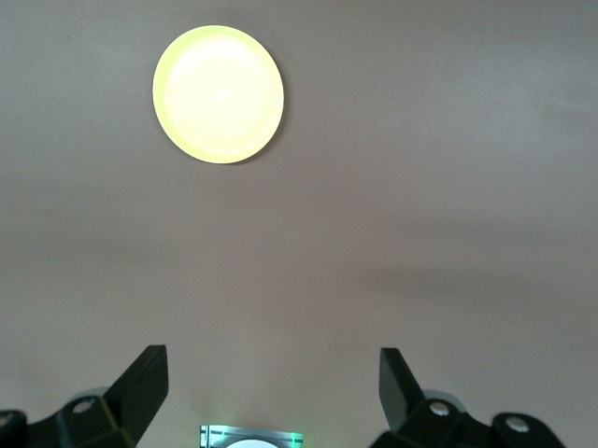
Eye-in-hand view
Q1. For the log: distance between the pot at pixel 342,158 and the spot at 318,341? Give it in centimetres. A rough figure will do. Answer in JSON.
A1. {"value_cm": null}

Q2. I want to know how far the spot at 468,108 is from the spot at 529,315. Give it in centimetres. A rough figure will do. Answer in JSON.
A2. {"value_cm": 35}

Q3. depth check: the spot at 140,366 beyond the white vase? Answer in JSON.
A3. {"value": null}

